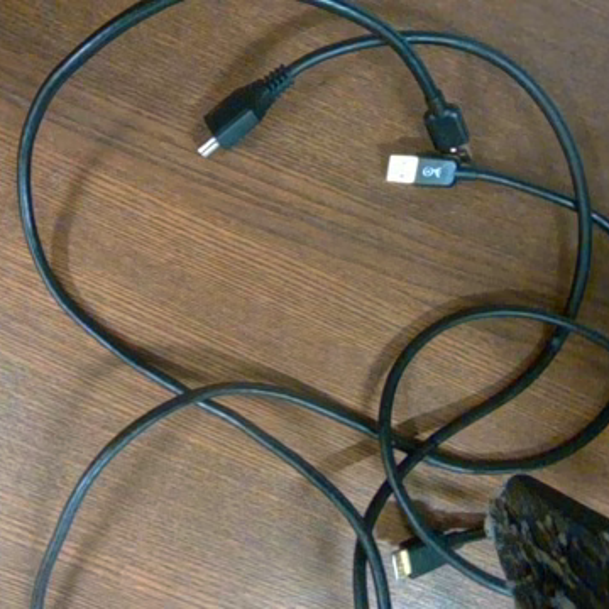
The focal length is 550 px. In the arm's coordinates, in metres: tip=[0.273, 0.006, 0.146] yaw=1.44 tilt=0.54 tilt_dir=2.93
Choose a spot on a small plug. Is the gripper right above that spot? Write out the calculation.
Small plug: at (239, 112)
Going straight down, the gripper lands at: (228, 408)
Error right in the image ≈ 0.003 m
Error up in the image ≈ 0.130 m
Image right, in the arm's axes = (cos(yaw), sin(yaw)) = (cos(1.44), sin(1.44)) = (0.130, 0.991)
Image up, in the arm's axes = (-sin(yaw), cos(yaw)) = (-0.991, 0.130)
Move = error right * image right + error up * image up = 0.003 * (0.130, 0.991) + 0.130 * (-0.991, 0.130) = (-0.128, 0.020) m
New position = tip + move = (0.273, 0.006) + (-0.128, 0.020) = (0.145, 0.026) m
Distance to move = sqrt((-0.128)^2 + 0.020^2) = 0.130 m
Lined up (within 0.02 m)? 0.130 >= 0.02, so no
